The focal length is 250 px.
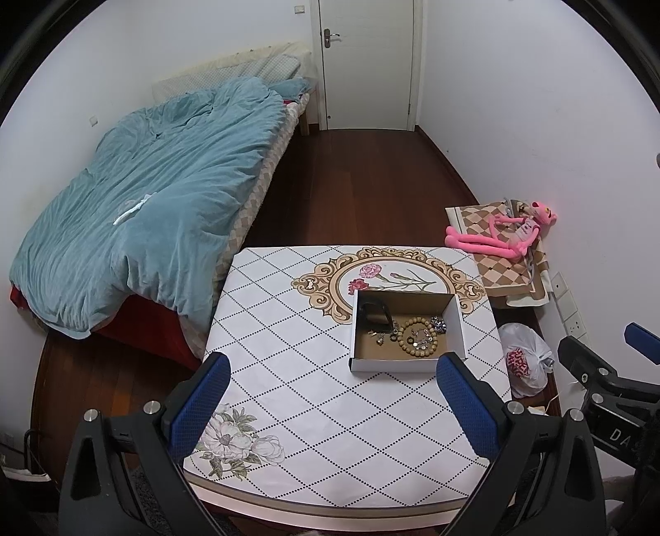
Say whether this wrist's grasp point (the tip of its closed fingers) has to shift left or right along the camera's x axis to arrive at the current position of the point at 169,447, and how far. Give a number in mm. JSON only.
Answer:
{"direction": "left", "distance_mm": 52}

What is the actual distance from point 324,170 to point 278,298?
140.1cm

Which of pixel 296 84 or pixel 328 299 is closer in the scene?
pixel 328 299

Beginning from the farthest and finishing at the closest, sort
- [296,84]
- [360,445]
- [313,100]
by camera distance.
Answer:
[313,100]
[296,84]
[360,445]

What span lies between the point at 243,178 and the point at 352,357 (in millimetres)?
568

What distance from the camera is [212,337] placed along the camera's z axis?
0.444 m

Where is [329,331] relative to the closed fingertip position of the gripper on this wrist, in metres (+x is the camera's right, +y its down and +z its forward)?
(-0.004, 0.057, 0.319)

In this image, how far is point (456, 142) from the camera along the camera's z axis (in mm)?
1396

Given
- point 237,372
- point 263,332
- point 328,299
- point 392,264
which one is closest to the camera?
point 237,372

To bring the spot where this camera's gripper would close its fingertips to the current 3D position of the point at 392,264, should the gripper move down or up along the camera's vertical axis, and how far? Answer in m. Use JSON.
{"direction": "up", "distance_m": 0.069}

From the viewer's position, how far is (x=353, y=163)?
169.3 centimetres

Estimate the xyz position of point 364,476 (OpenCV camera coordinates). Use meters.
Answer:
(0.049, 0.294, 0.294)

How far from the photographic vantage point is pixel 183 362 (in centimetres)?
59.5

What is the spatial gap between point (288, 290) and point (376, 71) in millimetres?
2221

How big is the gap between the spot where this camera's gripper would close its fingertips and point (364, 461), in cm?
30.2

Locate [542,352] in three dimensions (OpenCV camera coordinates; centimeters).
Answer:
(72.8, 24.9, 62.3)

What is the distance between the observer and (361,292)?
0.418m

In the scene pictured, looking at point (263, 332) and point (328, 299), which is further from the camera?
point (328, 299)

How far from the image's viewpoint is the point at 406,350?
1.362 feet

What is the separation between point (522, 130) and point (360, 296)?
1.079m

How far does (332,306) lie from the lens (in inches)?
18.89

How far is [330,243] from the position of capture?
1.202 m

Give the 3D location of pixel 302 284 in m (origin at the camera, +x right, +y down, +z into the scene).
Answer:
(-0.059, 0.009, 0.513)

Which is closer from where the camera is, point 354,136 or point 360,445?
point 360,445

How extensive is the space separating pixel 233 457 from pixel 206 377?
348 millimetres

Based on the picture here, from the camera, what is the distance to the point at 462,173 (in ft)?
4.606

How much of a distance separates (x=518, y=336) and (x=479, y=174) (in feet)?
3.153
